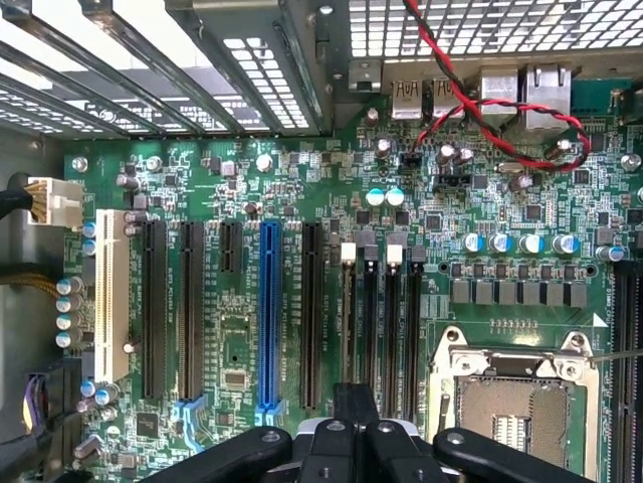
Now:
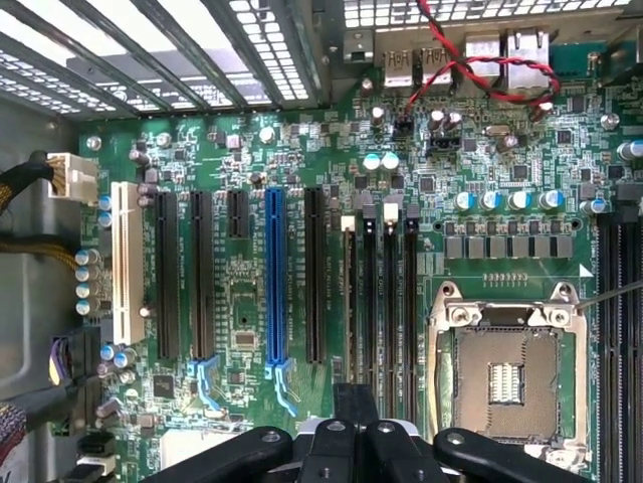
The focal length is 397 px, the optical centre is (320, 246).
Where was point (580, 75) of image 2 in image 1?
[600, 112]
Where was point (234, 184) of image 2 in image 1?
[228, 214]
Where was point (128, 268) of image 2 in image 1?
[112, 301]
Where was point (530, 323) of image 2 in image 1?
[539, 374]
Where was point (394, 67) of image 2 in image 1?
[402, 98]
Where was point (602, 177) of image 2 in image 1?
[620, 222]
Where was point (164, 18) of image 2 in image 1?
[149, 52]
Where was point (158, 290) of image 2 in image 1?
[144, 323]
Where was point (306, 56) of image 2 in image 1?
[308, 90]
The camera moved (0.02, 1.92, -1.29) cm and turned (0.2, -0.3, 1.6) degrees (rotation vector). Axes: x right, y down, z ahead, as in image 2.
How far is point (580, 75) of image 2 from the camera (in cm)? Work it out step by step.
Same point in image 1: (600, 112)
Lens distortion: small
Without the rotation = (600, 112) rotated by (-0.2, 0.3, -1.6) degrees = (599, 105)
Shift in y = 105 - 75 = 30 px
Pixels from centre = 105 - 246 = -141 px
Depth = (focal length * move down - pixels from centre * move ahead) / shift = (397 * 1.92 - (-141) * (-1.29)) / 30 = (762.24 - 181.89) / 30 = 580.35 / 30 = 19.3 cm
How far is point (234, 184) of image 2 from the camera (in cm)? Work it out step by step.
Same point in image 1: (228, 214)
Lens distortion: small
Without the rotation = (228, 214) rotated by (-0.2, 0.3, -1.6) degrees = (229, 218)
Shift in y = 218 - 184 = 34 px
Pixels from centre = 218 - 246 = -28 px
Depth = (focal length * move down - pixels from centre * move ahead) / shift = (397 * 1.92 - (-28) * (-1.29)) / 34 = (762.24 - 36.12) / 34 = 726.12 / 34 = 21.4 cm
